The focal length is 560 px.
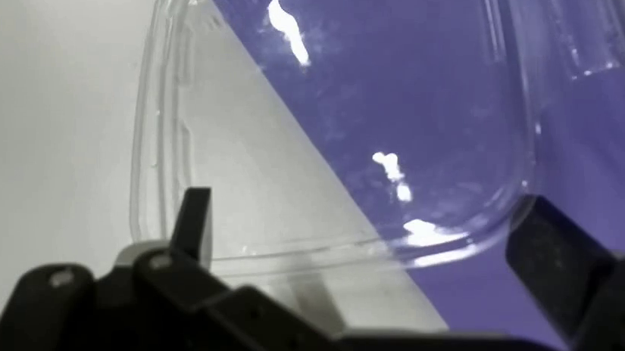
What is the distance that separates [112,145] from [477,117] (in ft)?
0.50

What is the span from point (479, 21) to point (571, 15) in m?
0.03

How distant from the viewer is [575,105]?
207mm

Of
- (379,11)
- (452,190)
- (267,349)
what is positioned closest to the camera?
(267,349)

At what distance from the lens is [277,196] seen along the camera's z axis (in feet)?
0.71

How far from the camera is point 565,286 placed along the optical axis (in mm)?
140

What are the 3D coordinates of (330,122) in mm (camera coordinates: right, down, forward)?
(7, -21, 221)

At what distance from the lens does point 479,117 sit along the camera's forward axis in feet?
0.69

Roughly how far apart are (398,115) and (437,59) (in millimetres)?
28

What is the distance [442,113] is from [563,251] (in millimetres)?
86

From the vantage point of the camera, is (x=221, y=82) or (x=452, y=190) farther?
(x=221, y=82)

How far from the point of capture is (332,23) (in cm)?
23.5

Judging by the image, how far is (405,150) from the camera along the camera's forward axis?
0.698 ft

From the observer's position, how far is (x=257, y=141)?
0.23 metres

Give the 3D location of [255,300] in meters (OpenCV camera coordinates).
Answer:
(-0.010, 0.022, 0.096)

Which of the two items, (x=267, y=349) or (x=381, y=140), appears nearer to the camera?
(x=267, y=349)

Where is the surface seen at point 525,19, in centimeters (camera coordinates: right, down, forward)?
(8.1, -6.1, 22.1)

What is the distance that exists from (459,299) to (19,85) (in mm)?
220

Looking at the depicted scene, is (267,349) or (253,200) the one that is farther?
(253,200)

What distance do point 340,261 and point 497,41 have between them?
10.4 centimetres

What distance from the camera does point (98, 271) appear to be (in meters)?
0.22

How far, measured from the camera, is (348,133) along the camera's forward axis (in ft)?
0.72

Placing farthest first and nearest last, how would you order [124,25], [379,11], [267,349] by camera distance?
[124,25], [379,11], [267,349]
